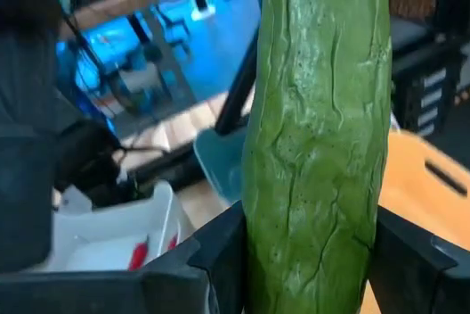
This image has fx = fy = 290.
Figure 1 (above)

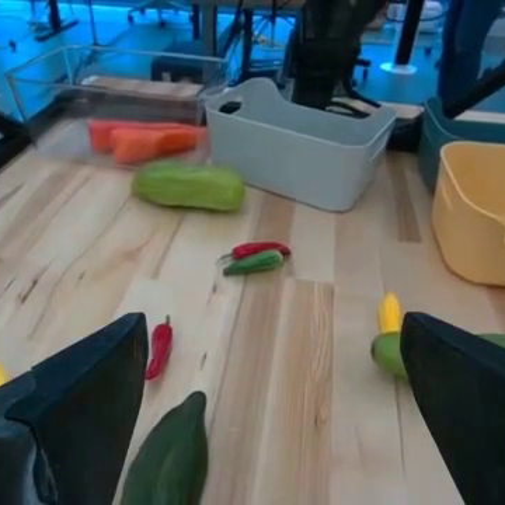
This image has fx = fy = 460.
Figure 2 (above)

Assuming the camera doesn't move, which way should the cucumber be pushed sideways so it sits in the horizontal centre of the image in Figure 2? Right.
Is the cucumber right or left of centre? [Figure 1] Right.
